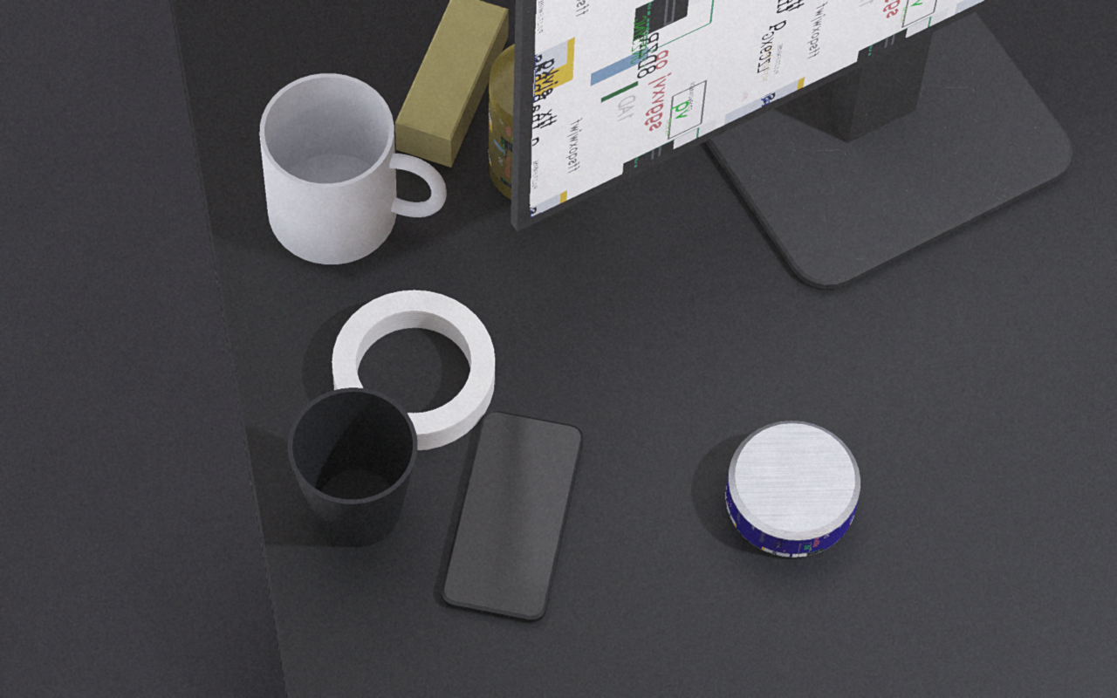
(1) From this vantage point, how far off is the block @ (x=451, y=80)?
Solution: 2.26 metres
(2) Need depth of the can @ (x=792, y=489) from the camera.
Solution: 2.13 metres
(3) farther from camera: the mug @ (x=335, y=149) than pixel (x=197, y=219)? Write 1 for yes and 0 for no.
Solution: 0
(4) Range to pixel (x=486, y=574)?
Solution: 2.12 metres
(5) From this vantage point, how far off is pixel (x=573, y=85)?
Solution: 1.98 metres
